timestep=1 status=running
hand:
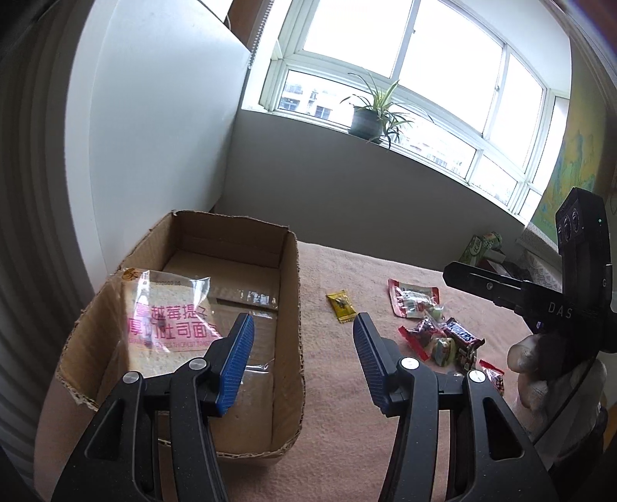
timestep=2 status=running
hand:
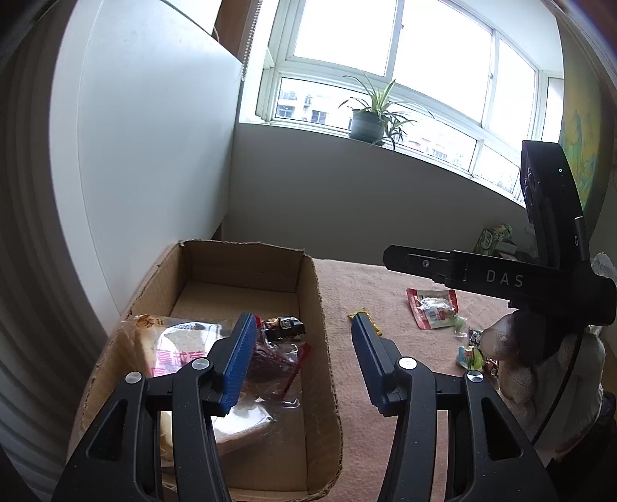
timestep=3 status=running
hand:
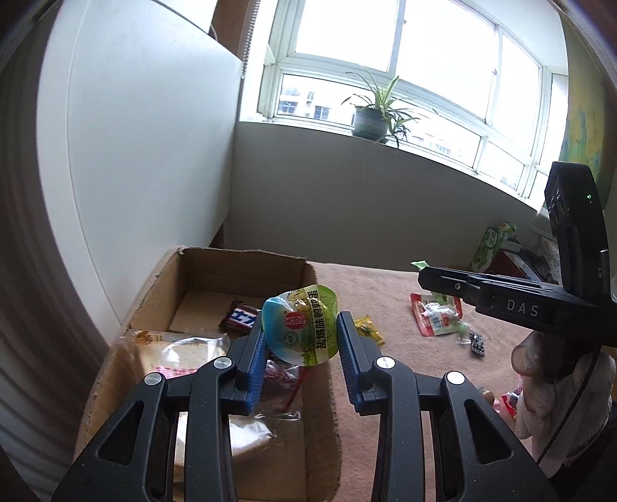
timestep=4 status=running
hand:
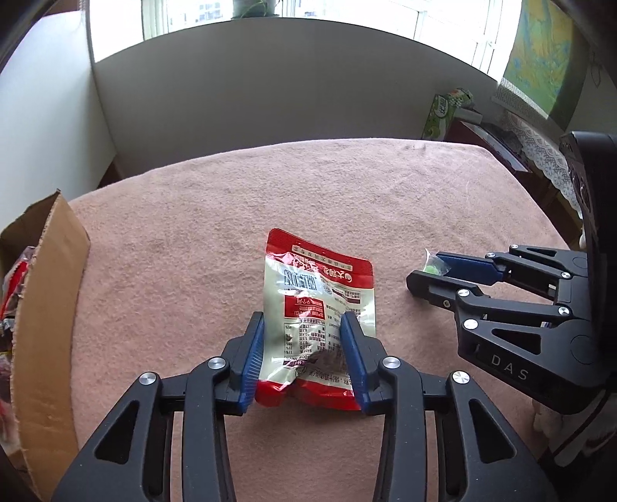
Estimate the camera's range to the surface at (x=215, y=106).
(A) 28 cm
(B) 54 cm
(B) 54 cm

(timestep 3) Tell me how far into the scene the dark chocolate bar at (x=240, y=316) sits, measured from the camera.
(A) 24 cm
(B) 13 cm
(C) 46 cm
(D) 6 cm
(A) 24 cm

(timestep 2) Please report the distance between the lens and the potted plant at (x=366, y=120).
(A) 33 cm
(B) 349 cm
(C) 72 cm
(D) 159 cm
(C) 72 cm

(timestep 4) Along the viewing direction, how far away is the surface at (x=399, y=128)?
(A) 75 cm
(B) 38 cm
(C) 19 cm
(A) 75 cm

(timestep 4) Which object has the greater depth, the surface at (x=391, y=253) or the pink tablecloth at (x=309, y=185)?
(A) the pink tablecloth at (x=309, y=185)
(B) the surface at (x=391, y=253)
(A) the pink tablecloth at (x=309, y=185)

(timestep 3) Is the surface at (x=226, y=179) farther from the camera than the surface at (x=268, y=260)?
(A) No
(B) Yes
(B) Yes

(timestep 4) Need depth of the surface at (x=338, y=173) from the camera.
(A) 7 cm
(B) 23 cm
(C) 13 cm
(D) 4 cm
(B) 23 cm

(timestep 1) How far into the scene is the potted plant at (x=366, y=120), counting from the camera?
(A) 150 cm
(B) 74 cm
(B) 74 cm

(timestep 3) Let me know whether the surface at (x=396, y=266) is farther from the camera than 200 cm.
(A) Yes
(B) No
(B) No

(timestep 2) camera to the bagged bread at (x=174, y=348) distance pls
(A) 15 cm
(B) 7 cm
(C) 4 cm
(A) 15 cm

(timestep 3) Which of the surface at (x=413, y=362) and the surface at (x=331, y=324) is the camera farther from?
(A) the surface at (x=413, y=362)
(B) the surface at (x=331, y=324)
(A) the surface at (x=413, y=362)

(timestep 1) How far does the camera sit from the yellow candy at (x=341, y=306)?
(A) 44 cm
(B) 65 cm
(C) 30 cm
(C) 30 cm

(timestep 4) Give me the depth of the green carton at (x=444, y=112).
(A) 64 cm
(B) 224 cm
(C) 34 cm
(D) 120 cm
(A) 64 cm

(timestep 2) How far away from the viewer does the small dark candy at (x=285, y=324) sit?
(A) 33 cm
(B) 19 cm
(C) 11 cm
(B) 19 cm

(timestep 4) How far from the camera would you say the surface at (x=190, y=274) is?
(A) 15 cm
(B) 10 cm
(A) 15 cm

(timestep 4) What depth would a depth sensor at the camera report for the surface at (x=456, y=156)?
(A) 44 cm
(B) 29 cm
(B) 29 cm

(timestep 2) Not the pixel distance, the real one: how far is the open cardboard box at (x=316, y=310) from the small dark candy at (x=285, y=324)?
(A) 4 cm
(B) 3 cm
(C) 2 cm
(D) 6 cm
(A) 4 cm

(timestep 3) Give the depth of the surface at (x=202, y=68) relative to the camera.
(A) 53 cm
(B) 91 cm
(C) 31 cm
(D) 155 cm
(C) 31 cm

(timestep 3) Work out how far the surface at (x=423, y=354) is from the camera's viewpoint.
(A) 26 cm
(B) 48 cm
(A) 26 cm

